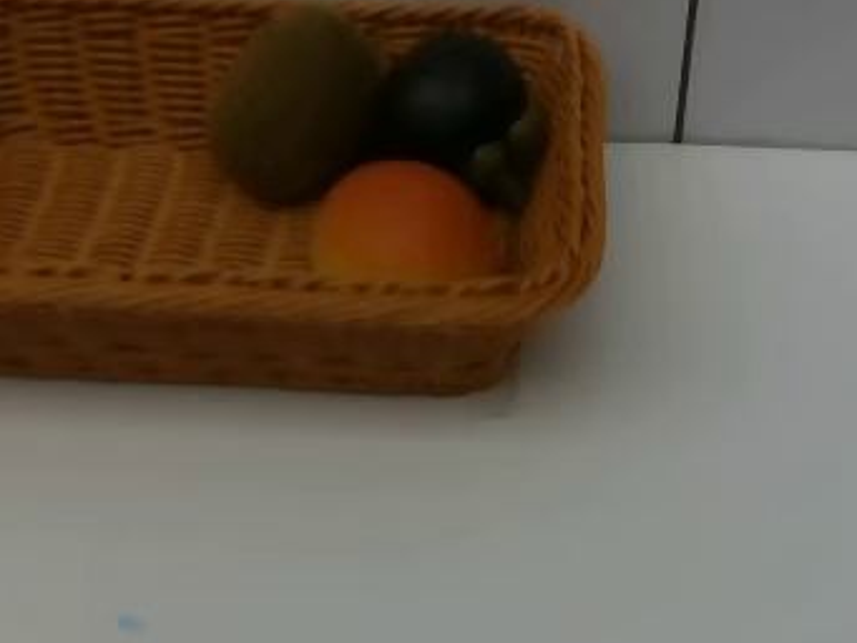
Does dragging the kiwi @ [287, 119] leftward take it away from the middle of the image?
yes

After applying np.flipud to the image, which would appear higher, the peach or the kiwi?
the peach

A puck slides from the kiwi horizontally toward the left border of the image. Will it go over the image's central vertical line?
no

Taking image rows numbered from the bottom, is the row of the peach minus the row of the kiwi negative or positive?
negative

